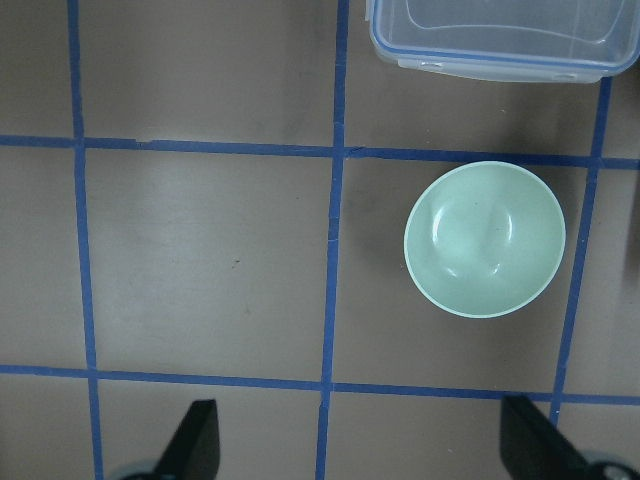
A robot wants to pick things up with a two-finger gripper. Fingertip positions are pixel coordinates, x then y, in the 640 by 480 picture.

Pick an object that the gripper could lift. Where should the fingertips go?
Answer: [[423, 303], [474, 229]]

